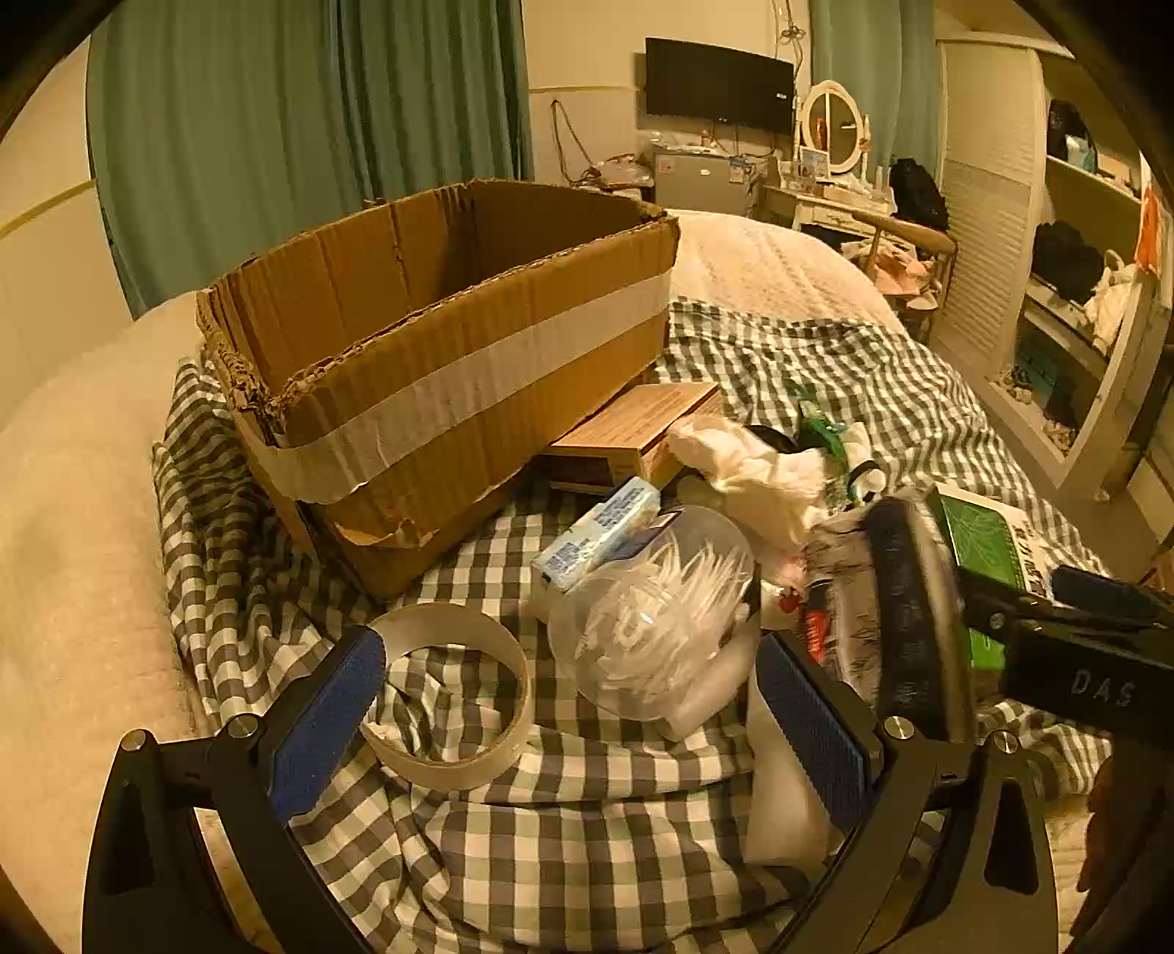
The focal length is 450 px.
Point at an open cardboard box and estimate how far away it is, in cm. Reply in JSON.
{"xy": [441, 346], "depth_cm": 15.8}
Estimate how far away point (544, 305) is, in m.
0.191
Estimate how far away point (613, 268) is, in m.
0.216
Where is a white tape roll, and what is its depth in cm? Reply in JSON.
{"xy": [448, 698], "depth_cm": 18.7}
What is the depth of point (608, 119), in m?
1.534
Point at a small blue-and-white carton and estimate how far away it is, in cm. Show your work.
Location: (595, 533)
Opposite edges: (584, 514), (614, 551)
Apparent size = sqrt((614 - 584)^2 + (551 - 514)^2) = 48 px
Actual size: about 2.1 cm
Depth = focal length * actual size / apparent size = 450 * 2.1 / 48 = 19.7 cm
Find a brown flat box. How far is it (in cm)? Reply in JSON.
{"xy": [639, 426], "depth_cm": 24.9}
